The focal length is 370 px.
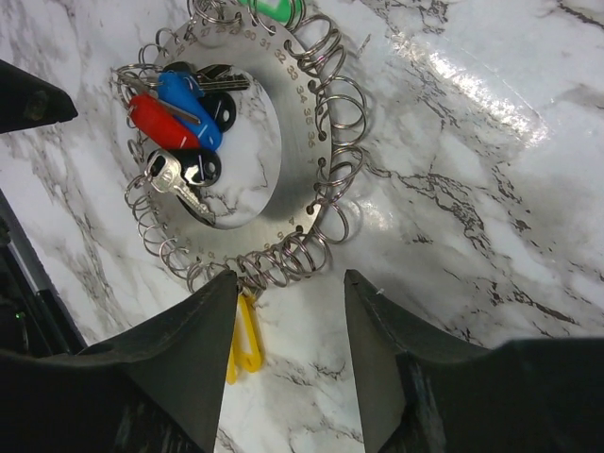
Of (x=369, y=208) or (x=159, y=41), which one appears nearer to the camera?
(x=369, y=208)

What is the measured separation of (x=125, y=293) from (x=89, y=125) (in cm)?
13.2

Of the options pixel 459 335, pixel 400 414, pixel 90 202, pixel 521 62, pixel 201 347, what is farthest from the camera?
pixel 90 202

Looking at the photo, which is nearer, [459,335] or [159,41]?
[459,335]

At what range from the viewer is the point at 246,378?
22.0 cm

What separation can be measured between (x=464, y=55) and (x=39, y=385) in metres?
0.15

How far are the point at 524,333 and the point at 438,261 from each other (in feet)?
0.13

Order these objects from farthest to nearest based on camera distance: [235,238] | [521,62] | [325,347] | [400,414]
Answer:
[235,238] > [325,347] > [521,62] > [400,414]

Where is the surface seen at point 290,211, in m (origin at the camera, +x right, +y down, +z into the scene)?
(-0.007, -0.008, 0.181)

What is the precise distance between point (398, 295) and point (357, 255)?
0.083 feet

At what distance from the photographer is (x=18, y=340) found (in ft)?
1.20

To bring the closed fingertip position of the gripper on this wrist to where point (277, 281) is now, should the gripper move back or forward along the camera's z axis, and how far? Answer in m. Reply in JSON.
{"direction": "forward", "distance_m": 0.047}

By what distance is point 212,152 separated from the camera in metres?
0.21

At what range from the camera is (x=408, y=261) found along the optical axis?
0.16 m

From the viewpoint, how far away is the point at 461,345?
0.07 m

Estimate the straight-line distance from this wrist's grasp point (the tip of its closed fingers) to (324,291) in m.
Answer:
0.04

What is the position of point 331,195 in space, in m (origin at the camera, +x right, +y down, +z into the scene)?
(0.012, -0.015, 0.170)

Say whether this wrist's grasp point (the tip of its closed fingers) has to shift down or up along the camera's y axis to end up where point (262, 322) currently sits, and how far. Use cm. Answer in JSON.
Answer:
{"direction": "down", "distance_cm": 3.3}

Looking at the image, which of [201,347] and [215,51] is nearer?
[201,347]

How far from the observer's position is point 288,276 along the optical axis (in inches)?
7.51

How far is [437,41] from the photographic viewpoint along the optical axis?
0.14 meters

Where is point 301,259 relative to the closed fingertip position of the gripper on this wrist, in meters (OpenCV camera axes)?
(0.005, -0.004, 0.037)

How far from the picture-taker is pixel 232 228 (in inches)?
8.22

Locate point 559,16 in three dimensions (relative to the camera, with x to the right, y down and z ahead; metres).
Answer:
(0.082, -0.068, 0.118)

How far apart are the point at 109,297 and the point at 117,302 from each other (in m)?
0.01

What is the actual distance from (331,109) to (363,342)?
0.11 meters

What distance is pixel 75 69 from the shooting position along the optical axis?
11.17 inches
